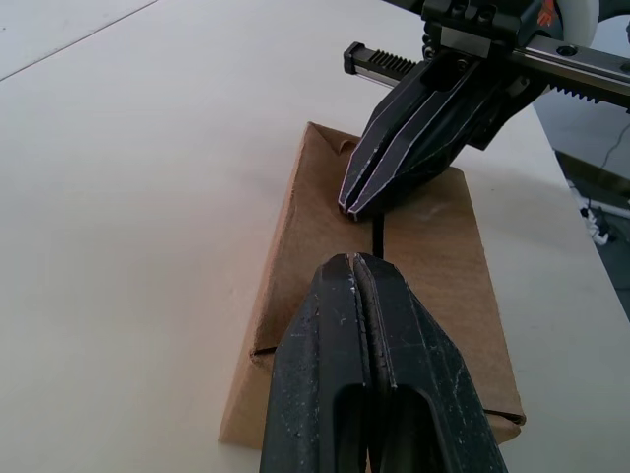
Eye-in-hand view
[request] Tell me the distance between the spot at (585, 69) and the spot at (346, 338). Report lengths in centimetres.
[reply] 12.7 centimetres
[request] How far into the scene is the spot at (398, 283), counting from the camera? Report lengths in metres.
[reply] 0.073 metres
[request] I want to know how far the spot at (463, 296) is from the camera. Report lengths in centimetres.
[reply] 11.5 centimetres
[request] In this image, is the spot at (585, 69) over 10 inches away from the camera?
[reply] nope
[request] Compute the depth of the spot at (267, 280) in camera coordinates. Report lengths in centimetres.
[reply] 10.2 centimetres
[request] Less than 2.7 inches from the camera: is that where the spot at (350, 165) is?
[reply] nope
